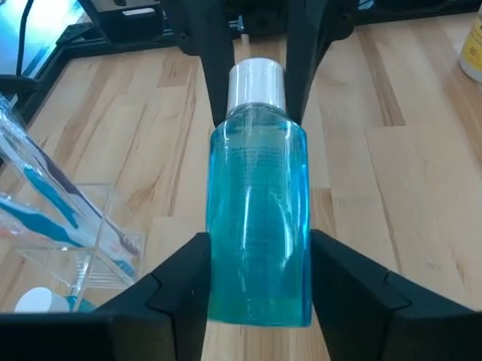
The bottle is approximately 1.3 inches in width.
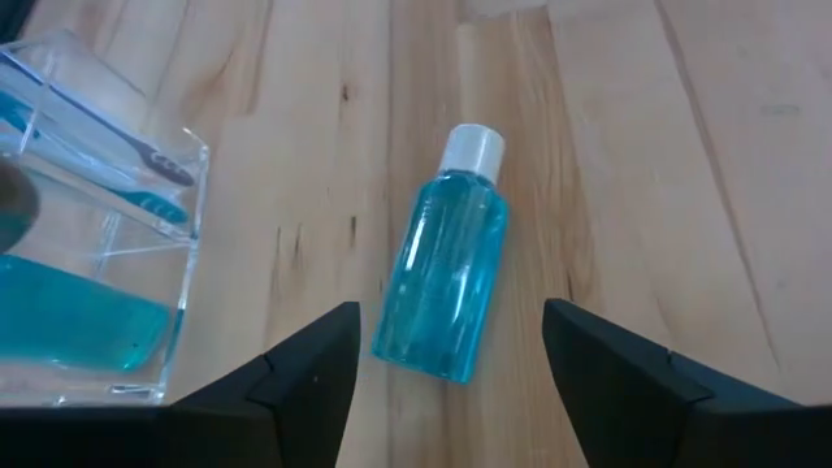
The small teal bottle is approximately 1.4 inches in width.
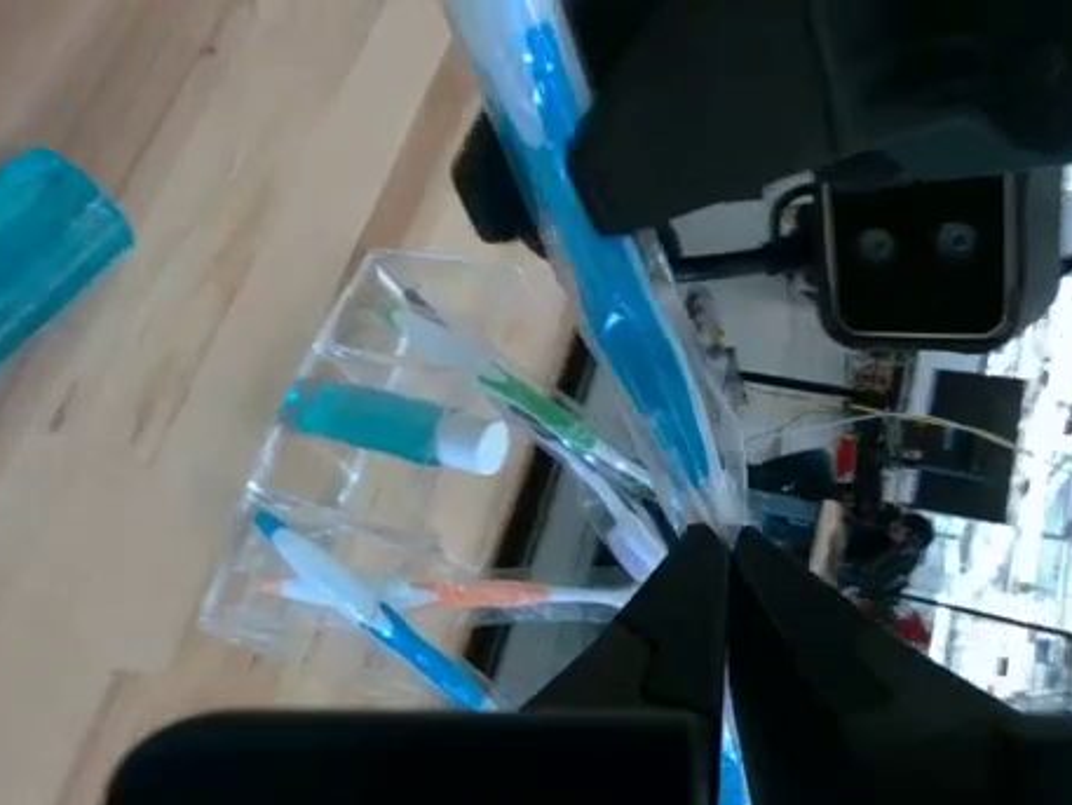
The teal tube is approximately 1.0 inches in width.
